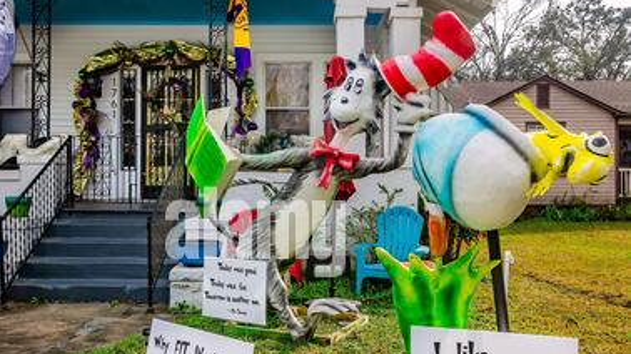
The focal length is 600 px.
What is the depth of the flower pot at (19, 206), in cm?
774.6
